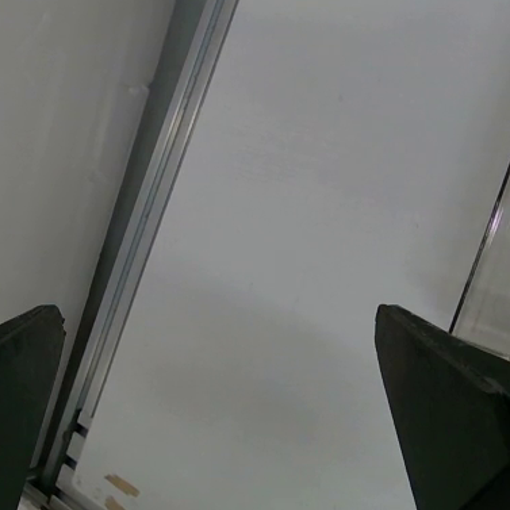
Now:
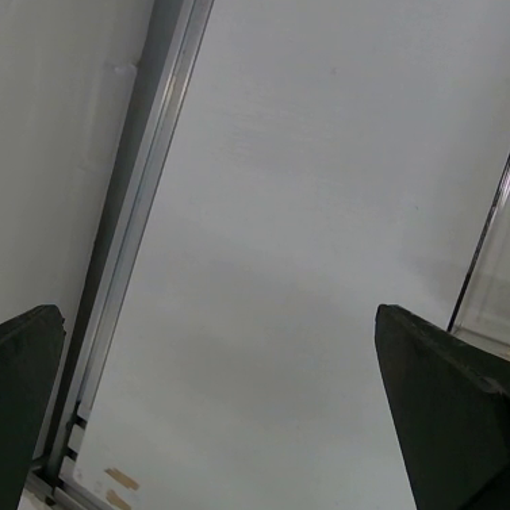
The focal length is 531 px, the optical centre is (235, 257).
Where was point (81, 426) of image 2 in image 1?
[82, 434]
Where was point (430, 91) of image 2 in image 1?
[431, 118]
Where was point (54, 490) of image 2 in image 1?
[50, 498]
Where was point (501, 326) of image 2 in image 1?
[495, 336]
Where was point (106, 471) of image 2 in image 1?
[106, 477]
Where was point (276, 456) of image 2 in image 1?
[278, 461]
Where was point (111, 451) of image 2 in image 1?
[112, 457]
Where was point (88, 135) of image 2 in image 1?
[100, 150]
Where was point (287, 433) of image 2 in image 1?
[289, 439]
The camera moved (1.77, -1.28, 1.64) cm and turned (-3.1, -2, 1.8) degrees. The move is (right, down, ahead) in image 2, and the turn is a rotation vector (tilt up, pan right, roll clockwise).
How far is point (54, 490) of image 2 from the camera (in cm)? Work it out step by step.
Match in image 1: (50, 498)
Lens distortion: small
With the camera's turn undone = (50, 498) rotated by (3.1, 2, -1.8) degrees = (81, 467)
Shift in x = 81 - 54 = 27 px
Pixels from centre = 81 - 235 = -154 px
Depth = (focal length · move right - pixels from centre · move ahead) / shift = (531 · 1.77 - (-154) · 1.64) / 27 = (939.87 - (-252.56)) / 27 = 1192.43 / 27 = 44.2 cm
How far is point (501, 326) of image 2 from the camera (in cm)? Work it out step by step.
Match in image 1: (495, 336)
Lens distortion: small
With the camera's turn undone = (495, 336) rotated by (3.1, 2, -1.8) degrees = (519, 299)
Shift in y = 299 - 326 = -27 px
Pixels from centre = 299 - 257 = 42 px
Depth = (focal length · move down - pixels from centre · move ahead) / shift = (531 · (-1.28) - 42 · 1.64) / (-27) = (-679.68 - 68.88) / (-27) = -748.56 / (-27) = 27.7 cm
